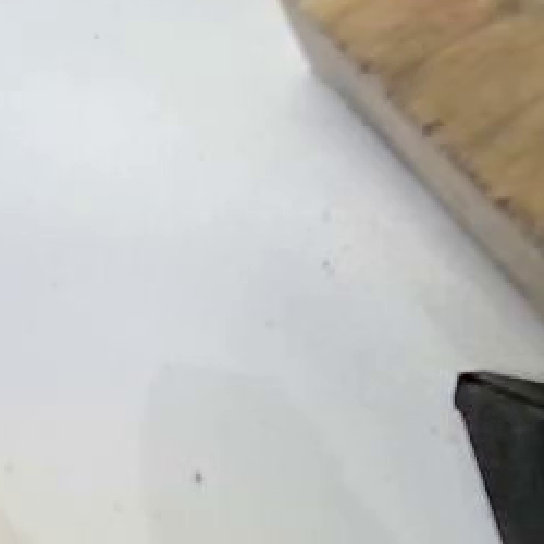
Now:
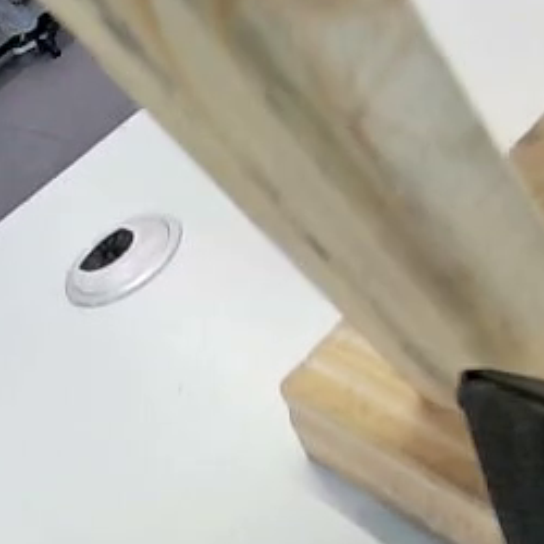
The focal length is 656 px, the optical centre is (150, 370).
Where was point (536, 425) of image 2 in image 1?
on the gripper
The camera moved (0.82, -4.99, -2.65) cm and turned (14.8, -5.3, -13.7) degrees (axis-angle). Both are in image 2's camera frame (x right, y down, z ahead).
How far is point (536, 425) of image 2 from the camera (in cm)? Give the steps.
Same point in image 1: it moves with the camera, so can't triangulate
Depth ≈ 7.7 cm
